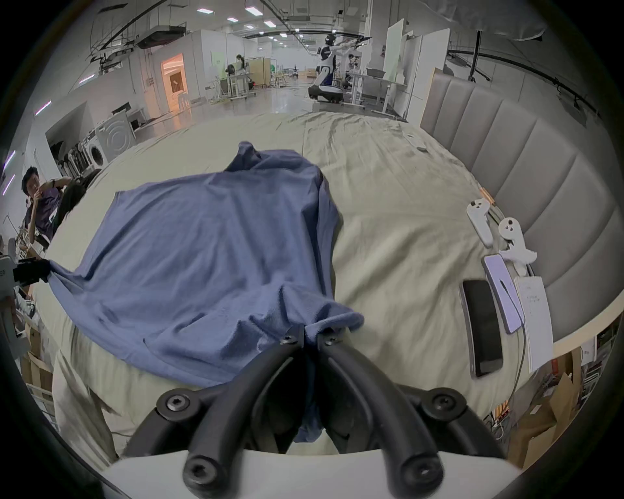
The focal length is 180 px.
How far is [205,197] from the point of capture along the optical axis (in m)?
0.337

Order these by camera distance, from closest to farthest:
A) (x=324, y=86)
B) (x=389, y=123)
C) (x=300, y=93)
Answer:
(x=389, y=123)
(x=324, y=86)
(x=300, y=93)

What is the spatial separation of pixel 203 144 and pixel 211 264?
0.549 meters

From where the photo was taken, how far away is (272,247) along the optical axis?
0.264 m

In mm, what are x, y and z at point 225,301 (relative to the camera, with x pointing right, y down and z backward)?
(-112, 67, -214)

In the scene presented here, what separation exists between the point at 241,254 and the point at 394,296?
22.6 cm

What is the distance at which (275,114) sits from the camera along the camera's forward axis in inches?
28.41

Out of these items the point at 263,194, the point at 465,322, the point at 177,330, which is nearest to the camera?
the point at 177,330

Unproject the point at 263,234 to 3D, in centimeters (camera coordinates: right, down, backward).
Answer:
(-7.6, -2.4, -27.9)

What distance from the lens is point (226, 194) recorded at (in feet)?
1.086

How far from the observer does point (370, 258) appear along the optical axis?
0.871ft

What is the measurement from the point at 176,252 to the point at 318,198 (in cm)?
26.1

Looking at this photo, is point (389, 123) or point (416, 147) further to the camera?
point (389, 123)

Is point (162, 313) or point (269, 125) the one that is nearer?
point (162, 313)

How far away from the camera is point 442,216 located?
1.083ft

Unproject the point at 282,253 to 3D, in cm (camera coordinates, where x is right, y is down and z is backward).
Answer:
(-4.2, 0.5, -25.7)

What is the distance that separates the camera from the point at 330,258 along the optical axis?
0.259 m

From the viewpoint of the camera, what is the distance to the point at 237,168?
14.09 inches

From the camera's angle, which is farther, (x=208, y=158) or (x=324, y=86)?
(x=324, y=86)

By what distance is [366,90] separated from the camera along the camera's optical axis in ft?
11.558

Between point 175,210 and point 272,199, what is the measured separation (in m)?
0.219

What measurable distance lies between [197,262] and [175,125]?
488.5 cm

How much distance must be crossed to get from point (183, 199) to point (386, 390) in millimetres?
456
